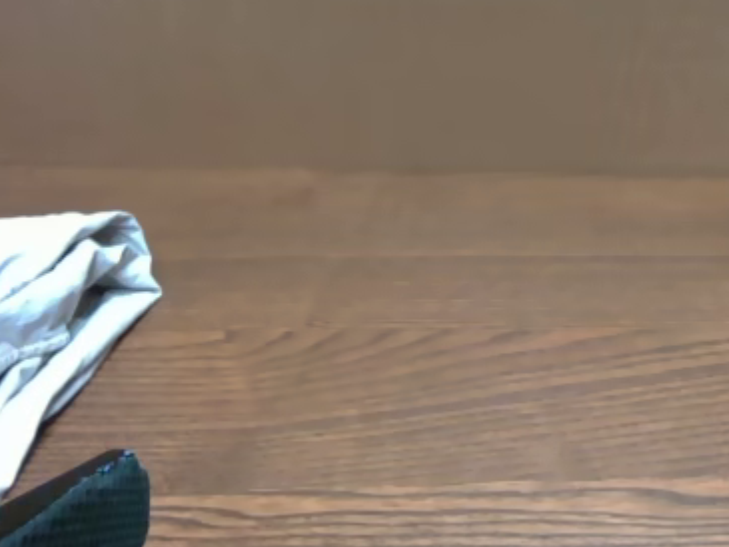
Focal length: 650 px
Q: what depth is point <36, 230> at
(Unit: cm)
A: approximately 40.0 cm
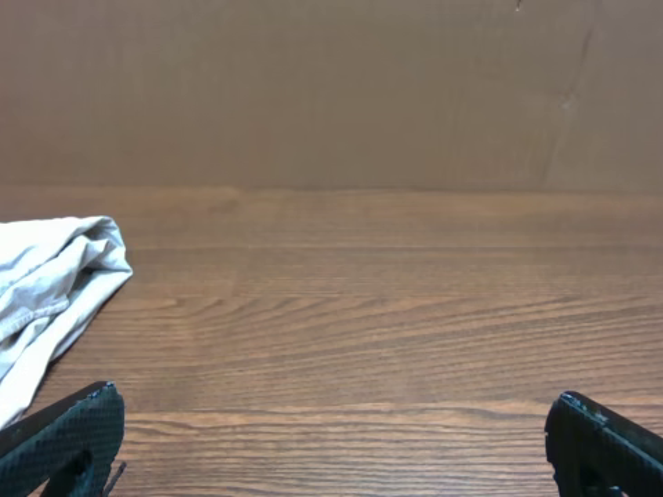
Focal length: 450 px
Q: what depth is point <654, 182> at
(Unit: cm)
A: approximately 64.5 cm
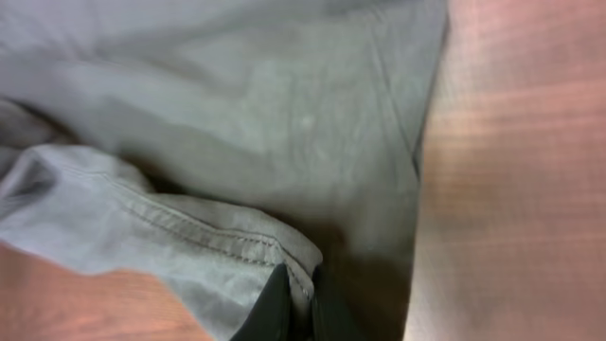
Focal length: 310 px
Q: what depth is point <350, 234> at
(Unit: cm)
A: approximately 20.8 cm
